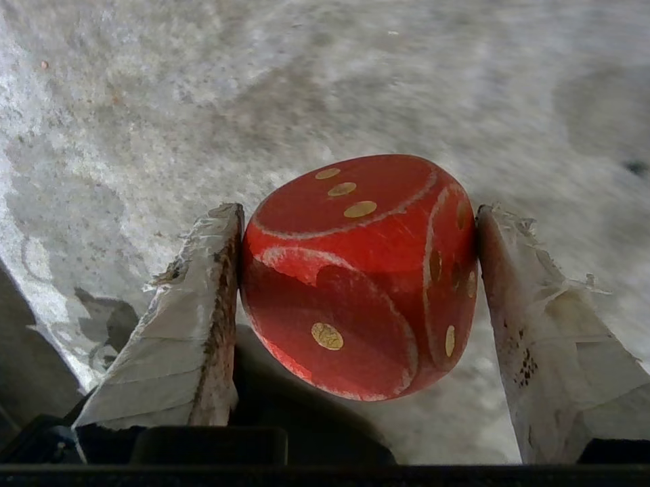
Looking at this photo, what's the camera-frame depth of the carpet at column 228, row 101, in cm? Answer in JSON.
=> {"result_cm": 38}
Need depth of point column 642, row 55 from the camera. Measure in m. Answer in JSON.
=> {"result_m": 0.28}
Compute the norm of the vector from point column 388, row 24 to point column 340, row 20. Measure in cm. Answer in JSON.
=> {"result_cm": 3}
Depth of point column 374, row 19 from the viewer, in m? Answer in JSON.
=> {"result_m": 0.31}
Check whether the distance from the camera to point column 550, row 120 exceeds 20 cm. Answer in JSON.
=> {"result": true}
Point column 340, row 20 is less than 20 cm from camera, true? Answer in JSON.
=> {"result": false}
